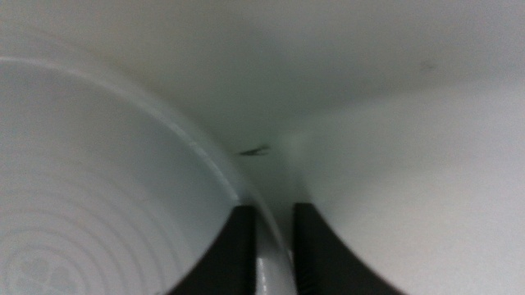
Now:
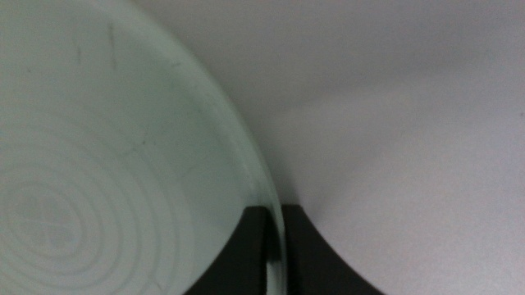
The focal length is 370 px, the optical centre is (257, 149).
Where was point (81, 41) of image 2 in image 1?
out of view
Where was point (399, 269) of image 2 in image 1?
out of view
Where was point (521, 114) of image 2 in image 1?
out of view
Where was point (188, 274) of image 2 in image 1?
out of view
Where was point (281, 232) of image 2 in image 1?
on the gripper
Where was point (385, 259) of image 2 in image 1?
out of view
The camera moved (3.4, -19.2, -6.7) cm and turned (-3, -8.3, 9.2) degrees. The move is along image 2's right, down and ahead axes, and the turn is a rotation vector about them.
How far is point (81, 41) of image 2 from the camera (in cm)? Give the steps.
Match in image 1: out of view, so can't triangulate
Depth by eye ≈ 11.3 cm
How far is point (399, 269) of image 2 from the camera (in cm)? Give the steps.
Match in image 1: out of view, so can't triangulate
Depth by eye ≈ 11.3 cm
